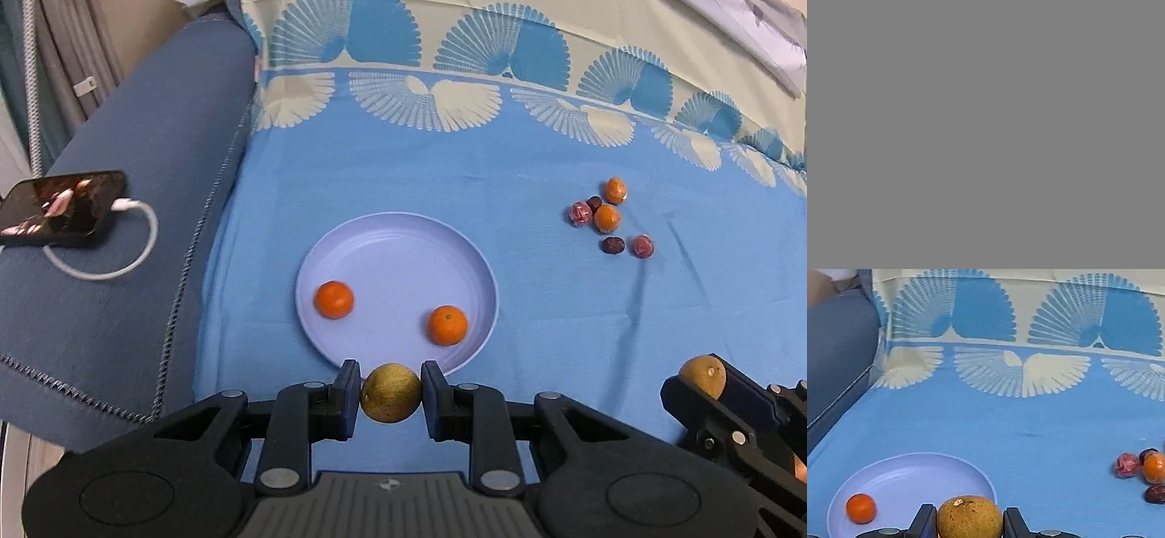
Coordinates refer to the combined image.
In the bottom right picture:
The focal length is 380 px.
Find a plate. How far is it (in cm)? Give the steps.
Location: (923, 476)
Endpoints: (827, 513), (979, 470)
Size in pixels = √((979 - 827)² + (513 - 470)²) = 158 px
Physical size ≈ 19.4 cm
Distance = focal length × physical size / size in pixels = 380 × 19.4 / 158 = 46.7 cm
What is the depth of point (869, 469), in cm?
48.7
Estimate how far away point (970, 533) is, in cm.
13.0
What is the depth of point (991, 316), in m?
0.754
